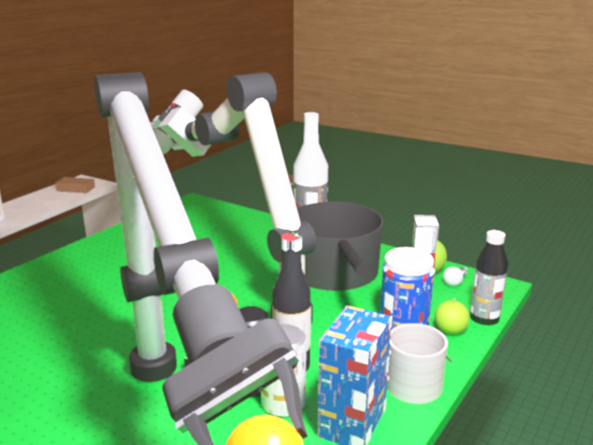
- is the mug at [414, 370] closer than 200 cm to the camera
(yes/no)
= yes
- does the jar at [407, 286] exceed 43 cm in distance from the camera
(yes/no)
= yes
- From the camera, how far is the spot at [165, 431]? I need it in cm.
= 88.8
- Find the distance between the spot at [407, 312] and the camera. I need it in cm.
= 106.7
- Give me the range from the camera to the bulb at [454, 275]. I need it in cm.
= 124.6
- Is the spot at [369, 400] less than 30 cm away from where the picture was taken? (yes/no)
= no
- The bottle at [489, 281]: less than 60 cm from camera? (yes/no)
= no
